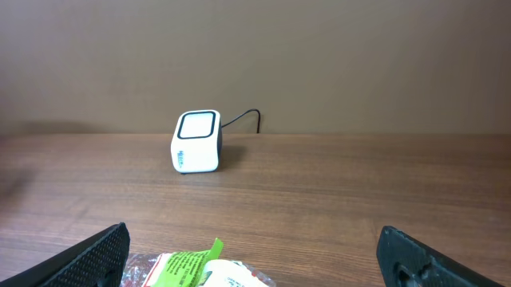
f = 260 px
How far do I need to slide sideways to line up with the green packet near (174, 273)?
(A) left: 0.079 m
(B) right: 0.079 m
A

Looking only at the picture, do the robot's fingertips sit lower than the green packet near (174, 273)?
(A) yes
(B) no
B

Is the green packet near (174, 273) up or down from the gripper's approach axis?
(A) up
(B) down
B

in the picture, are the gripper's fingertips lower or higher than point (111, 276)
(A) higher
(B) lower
A

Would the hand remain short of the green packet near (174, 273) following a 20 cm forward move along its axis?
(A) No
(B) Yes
A

